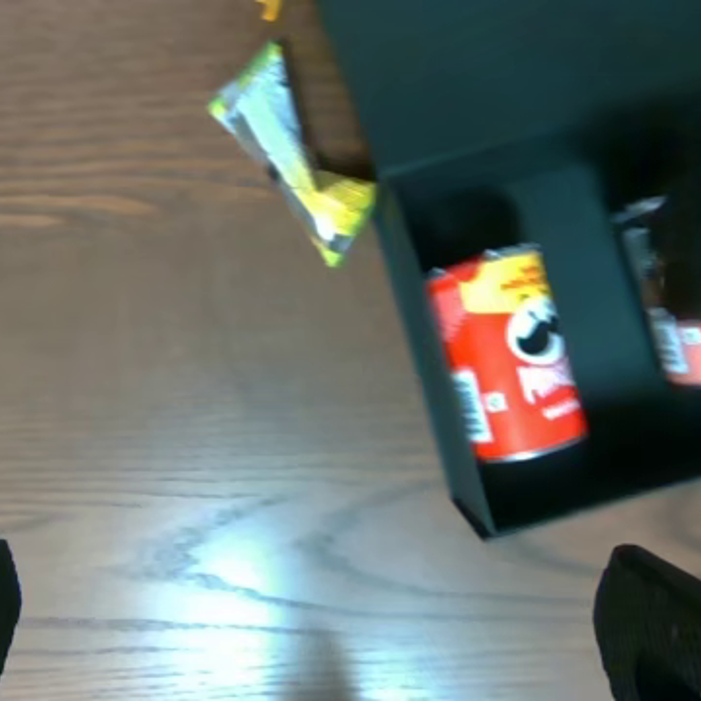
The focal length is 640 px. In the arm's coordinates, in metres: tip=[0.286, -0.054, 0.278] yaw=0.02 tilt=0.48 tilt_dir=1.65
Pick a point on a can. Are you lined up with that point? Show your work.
Can: pixel (503, 339)
Going straight down, the gripper lands at: (316, 419)
Gap right in the image ≈ 0.091 m
Gap up in the image ≈ 0.045 m
Image right, in the arm's axes = (cos(yaw), sin(yaw)) = (cos(0.02), sin(0.02)) = (1.000, 0.020)
Image up, in the arm's axes = (-sin(yaw), cos(yaw)) = (-0.020, 1.000)
Move = gap right × image right + gap up × image up = 0.091 × (1.000, 0.020) + 0.045 × (-0.020, 1.000) = (0.090, 0.047) m
New position = tip + move = (0.286, -0.054) + (0.090, 0.047) = (0.376, -0.007) m
Distance to move = √(0.090² + 0.047²) = 0.102 m
Lined up (within 0.02 m)? 0.102 ≥ 0.02, so no
